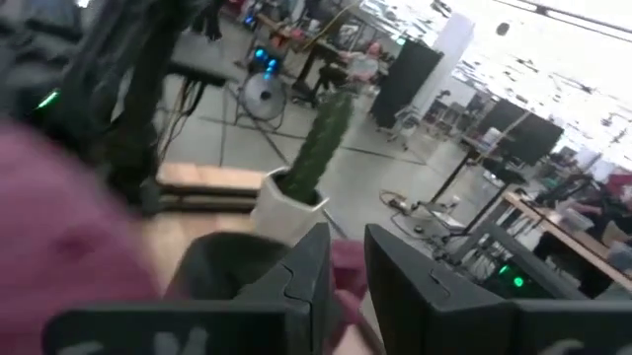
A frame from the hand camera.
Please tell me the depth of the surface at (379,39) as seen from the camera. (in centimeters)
490.8
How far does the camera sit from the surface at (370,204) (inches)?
128.4
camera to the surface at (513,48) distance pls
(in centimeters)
413.6
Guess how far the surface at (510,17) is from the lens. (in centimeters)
410.4
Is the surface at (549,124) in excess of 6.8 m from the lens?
No
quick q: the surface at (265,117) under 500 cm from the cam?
Yes
